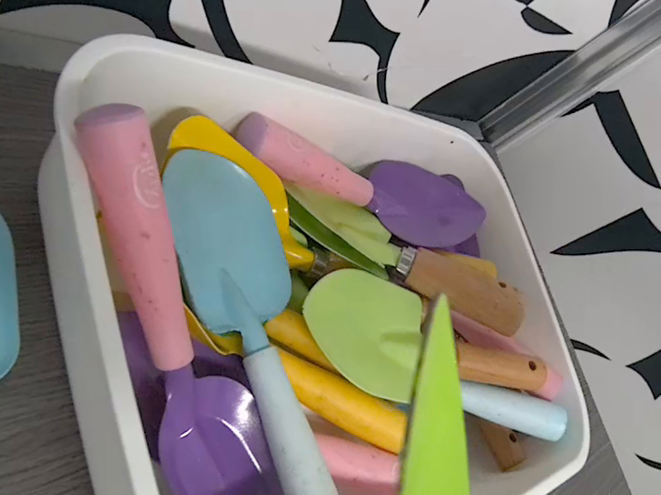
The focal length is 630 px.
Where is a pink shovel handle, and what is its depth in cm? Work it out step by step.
Location: (112, 130)
Endpoints: (104, 104), (176, 369)
Apparent size = sqrt((176 - 104)^2 + (369 - 104)^2) = 275 px
Actual size ≈ 10.3 cm
Distance = focal length * actual size / apparent size = 630 * 10.3 / 275 = 23.6 cm
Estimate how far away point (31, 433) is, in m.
0.259
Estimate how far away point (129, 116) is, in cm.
22.9
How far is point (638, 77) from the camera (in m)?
0.657
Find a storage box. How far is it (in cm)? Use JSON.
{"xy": [155, 76], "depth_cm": 29.0}
